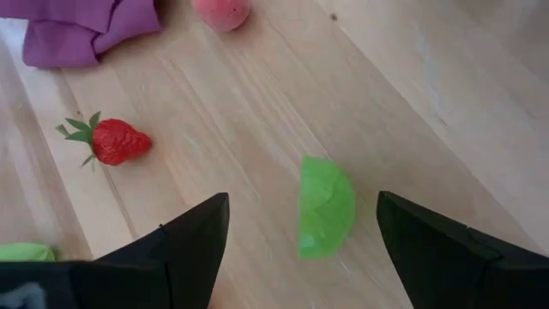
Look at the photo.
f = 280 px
Which way — left or right — should the gripper slide to line up with the small red toy strawberry at pixel x=117, y=142? left
In the frame, which way do you look from the purple cloth at pixel x=65, y=42 to find the small red toy strawberry at pixel x=117, y=142: down or up? down
In which horizontal direction in the image should the gripper be moved to increase its clearance from the purple cloth at pixel x=65, y=42? right
i'm wondering: would 0.08 meters forward take the fingertips past the purple cloth at pixel x=65, y=42? nope
